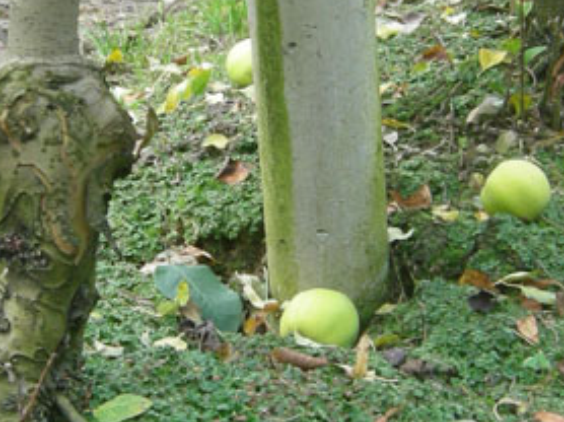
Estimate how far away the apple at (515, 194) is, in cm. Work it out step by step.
Endpoints: (480, 193), (551, 193)
Real size: about 7.9 cm
Size in pixels = 551 - 480 = 71 px
Focal length: about 1780 px
Depth = focal length * real size / size in pixels = 1780 * 7.9 / 71 = 198.1 cm
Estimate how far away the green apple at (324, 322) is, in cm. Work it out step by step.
Endpoints: (278, 319), (359, 319)
Real size: about 8.0 cm
Size in pixels = 359 - 278 = 81 px
Depth = focal length * real size / size in pixels = 1780 * 8.0 / 81 = 175.8 cm
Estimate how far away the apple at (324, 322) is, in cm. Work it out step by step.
Endpoints: (278, 319), (359, 319)
Real size: about 8.0 cm
Size in pixels = 359 - 278 = 81 px
Depth = focal length * real size / size in pixels = 1780 * 8.0 / 81 = 175.8 cm
